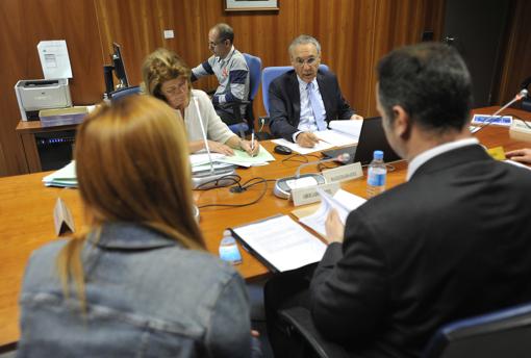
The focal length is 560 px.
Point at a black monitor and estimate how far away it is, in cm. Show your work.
Position in the image: (117, 71)
Edges: (109, 96), (117, 44)
Apparent span = √((117 − 109)² + (96 − 44)²) = 53 px
Real span ≈ 31.0 cm
Distance from the camera = focal length × real span ÷ apparent span = 560 × 31.0 ÷ 53 = 327.5 cm
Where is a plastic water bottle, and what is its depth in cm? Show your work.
Position in the image: (376, 175)
Edges: (372, 197), (379, 151)
Apparent span = √((379 − 372)² + (197 − 151)²) = 47 px
Real span ≈ 18.1 cm
Distance from the camera = focal length × real span ÷ apparent span = 560 × 18.1 ÷ 47 = 215.7 cm
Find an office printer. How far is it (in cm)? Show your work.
Position in the image: (42, 96)
Edges: (18, 101), (69, 90)
Apparent span = √((69 − 18)² + (101 − 90)²) = 52 px
Real span ≈ 33.0 cm
Distance from the camera = focal length × real span ÷ apparent span = 560 × 33.0 ÷ 52 = 355.4 cm
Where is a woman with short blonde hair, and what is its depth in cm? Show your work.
Position in the image: (190, 103)
Edges: (147, 56), (250, 154)
Apparent span = √((250 − 147)² + (154 − 56)²) = 142 px
Real span ≈ 65.1 cm
Distance from the camera = focal length × real span ÷ apparent span = 560 × 65.1 ÷ 142 = 256.7 cm
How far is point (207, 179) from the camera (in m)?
2.257
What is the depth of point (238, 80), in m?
4.147
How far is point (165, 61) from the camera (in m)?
2.472
